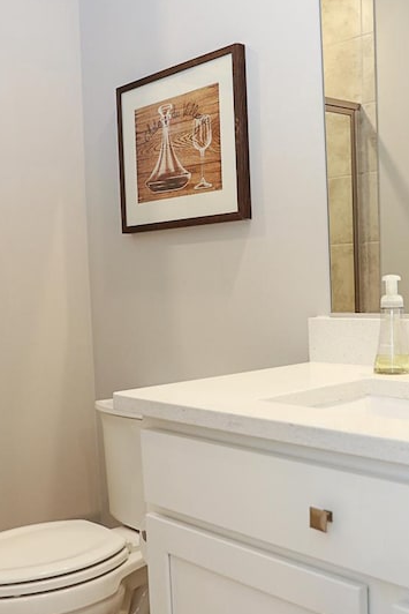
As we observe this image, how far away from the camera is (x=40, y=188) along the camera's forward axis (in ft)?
7.90

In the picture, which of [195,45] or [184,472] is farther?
[195,45]

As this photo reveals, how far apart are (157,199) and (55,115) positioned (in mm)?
536

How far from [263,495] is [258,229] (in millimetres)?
901

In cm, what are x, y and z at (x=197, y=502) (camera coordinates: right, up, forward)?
(-1, -30, 121)

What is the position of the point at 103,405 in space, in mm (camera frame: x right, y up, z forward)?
(-260, -254, 2009)

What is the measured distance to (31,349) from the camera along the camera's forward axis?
7.80 ft

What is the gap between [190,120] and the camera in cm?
202

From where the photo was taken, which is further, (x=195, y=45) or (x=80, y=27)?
(x=80, y=27)

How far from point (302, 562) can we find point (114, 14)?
5.90 ft

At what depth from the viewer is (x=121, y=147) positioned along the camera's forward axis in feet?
7.45

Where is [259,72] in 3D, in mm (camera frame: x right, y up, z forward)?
(132, 556, 1837)

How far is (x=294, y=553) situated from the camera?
107 centimetres

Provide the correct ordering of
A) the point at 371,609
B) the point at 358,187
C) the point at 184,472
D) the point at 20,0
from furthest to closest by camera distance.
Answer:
the point at 20,0
the point at 358,187
the point at 184,472
the point at 371,609

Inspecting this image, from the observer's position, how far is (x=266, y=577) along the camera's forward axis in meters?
1.10

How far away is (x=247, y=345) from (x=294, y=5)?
802 mm

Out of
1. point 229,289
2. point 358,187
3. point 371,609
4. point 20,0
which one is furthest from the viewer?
point 20,0

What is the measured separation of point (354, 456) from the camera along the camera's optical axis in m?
0.98

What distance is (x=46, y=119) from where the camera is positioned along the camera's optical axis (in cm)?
242

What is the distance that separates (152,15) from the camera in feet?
7.13

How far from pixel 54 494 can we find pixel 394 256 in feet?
4.52

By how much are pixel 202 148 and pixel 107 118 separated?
20.5 inches

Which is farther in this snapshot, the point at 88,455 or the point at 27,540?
the point at 88,455
